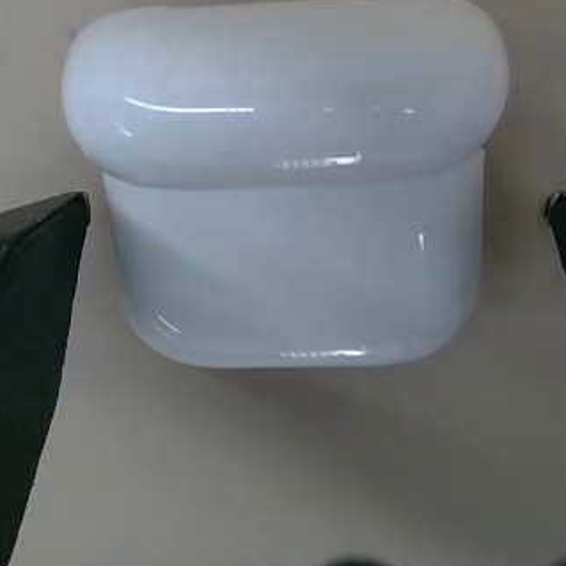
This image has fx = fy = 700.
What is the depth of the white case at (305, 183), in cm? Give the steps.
True size ~ 4.8 cm
Opposite edges: (107, 196), (483, 173)
Size in pixels = sqrt((483 - 107)**2 + (196 - 173)**2) = 377 px
Distance from the camera = focal length * true size / size in pixels = 700 * 4.8 / 377 = 8.9 cm
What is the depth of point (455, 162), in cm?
8.2
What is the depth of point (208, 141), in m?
0.077
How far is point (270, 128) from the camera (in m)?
0.076
